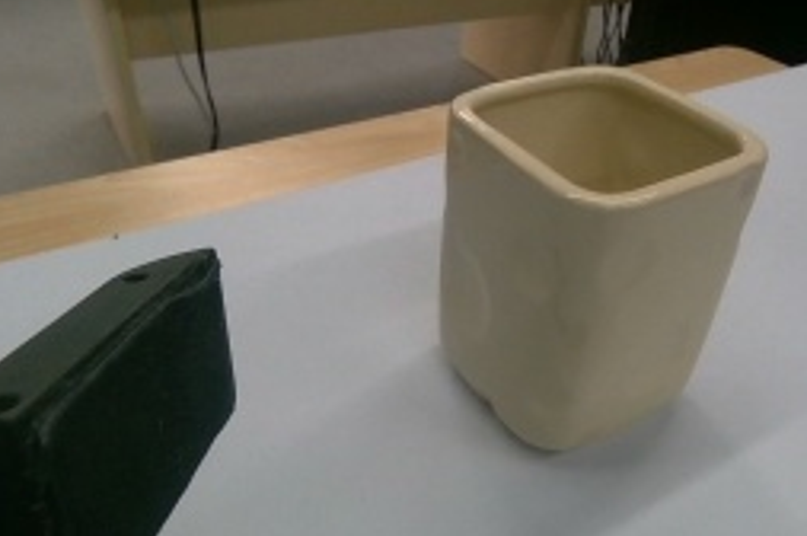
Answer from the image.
Quick check: width of the cup seen at <598, 250>?
A) 0.338 m
B) 0.146 m
C) 0.222 m
D) 0.096 m
D

Estimate how far from the lens the cup seen at <598, 250> is.
A) 0.311 m
B) 0.186 m
B

